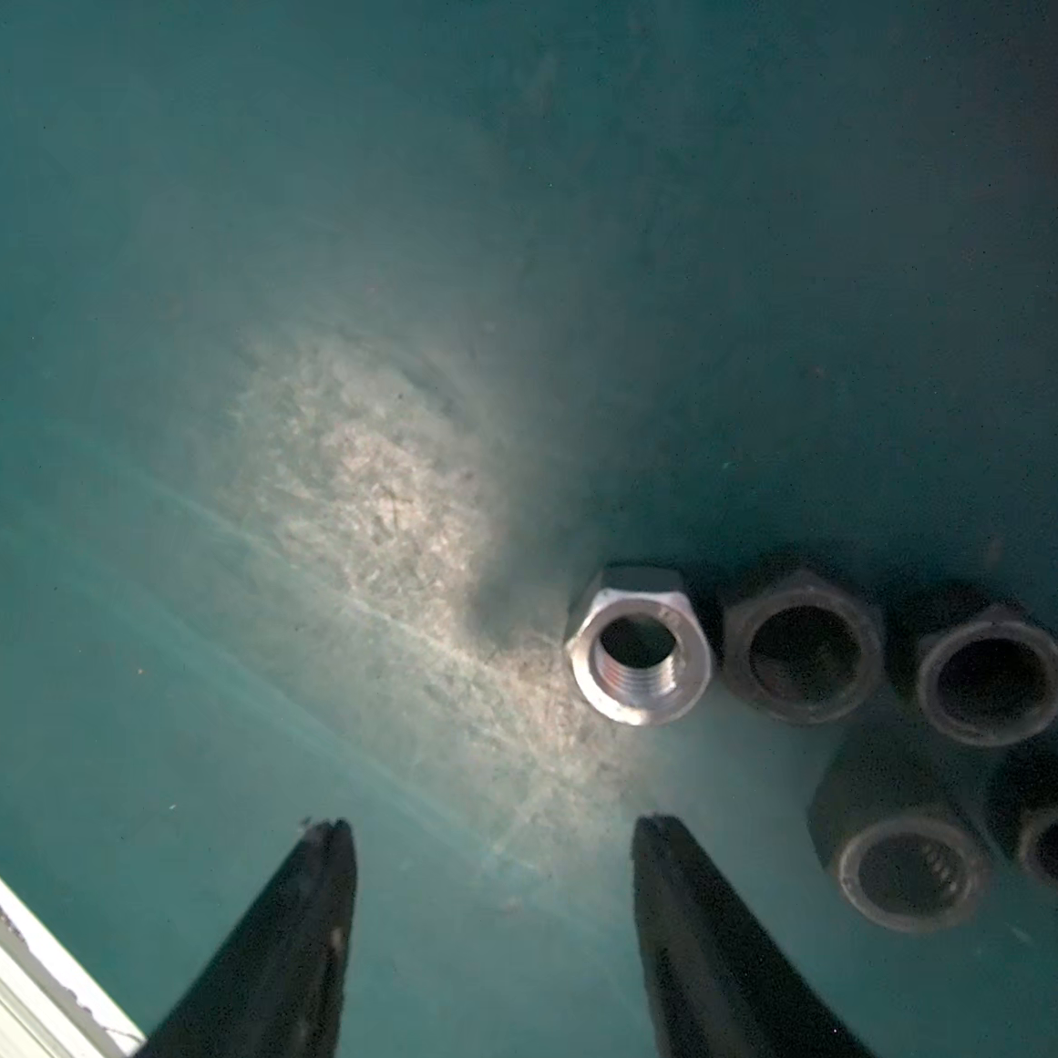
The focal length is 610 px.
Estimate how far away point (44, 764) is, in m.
0.159
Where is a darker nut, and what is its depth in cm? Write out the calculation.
Pixel: (799, 631)
Opposite edges: (763, 710), (836, 584)
Size in pixels = √((836 − 763)² + (710 − 584)²) = 146 px
Real size ≈ 2.3 cm
Depth = focal length × real size / size in pixels = 610 × 2.3 / 146 = 9.6 cm
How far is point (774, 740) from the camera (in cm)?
11.6
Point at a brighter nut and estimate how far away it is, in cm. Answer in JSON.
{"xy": [635, 640], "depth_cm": 11.5}
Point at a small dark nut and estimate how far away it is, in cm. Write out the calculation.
Pixel: (902, 856)
Opposite edges: (836, 880), (949, 803)
Size in pixels = √((949 − 836)² + (880 − 803)²) = 137 px
Real size ≈ 2.3 cm
Depth = focal length × real size / size in pixels = 610 × 2.3 / 137 = 10.2 cm
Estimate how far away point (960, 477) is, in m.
0.098
